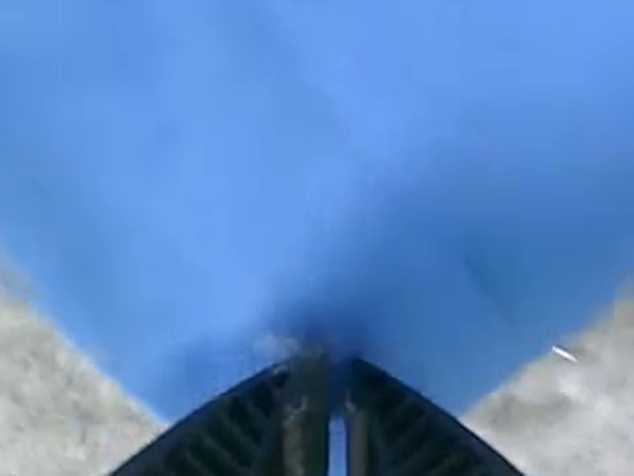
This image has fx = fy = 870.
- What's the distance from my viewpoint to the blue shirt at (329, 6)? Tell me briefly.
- The blue shirt at (329, 6) sits 12.5 centimeters from the camera.
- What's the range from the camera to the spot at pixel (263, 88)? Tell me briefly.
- In camera coordinates, the spot at pixel (263, 88) has a depth of 13.1 centimeters.
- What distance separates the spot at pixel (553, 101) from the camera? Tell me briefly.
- From the lens, the spot at pixel (553, 101) is about 13.0 centimeters away.
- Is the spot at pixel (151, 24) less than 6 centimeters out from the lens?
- no
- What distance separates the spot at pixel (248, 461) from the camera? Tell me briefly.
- The spot at pixel (248, 461) is at a depth of 11.1 centimeters.
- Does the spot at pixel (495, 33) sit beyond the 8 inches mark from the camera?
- no
